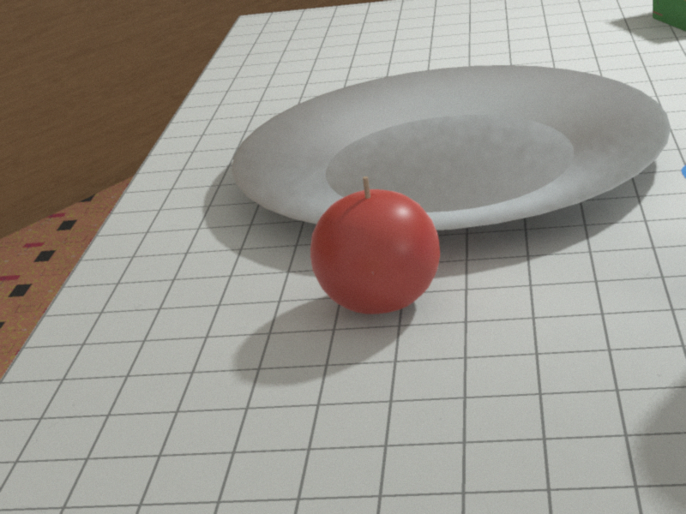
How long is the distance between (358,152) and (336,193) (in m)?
0.063

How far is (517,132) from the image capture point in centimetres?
72.9

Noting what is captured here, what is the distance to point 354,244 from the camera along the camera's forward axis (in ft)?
1.710

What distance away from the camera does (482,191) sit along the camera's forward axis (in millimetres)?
655

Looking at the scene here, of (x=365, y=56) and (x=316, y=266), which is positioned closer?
(x=316, y=266)

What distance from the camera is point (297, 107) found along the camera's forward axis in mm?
778

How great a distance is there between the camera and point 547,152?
694 millimetres

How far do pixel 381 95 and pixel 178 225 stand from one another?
0.193 meters

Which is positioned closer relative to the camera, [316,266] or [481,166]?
[316,266]

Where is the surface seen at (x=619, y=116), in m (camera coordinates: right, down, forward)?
(0.169, -0.086, 0.705)

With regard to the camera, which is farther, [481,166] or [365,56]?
[365,56]

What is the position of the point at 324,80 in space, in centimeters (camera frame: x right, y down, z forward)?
(-1.4, -13.5, 88.5)

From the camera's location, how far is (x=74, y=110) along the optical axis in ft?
9.134

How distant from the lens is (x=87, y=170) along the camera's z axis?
9.353 feet

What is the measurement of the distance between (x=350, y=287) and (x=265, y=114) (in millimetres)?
334

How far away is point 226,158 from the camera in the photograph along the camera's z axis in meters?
0.765

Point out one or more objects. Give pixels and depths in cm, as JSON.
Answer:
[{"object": "plate", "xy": [456, 143], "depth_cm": 72.5}]

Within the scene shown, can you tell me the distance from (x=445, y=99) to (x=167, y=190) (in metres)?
0.200
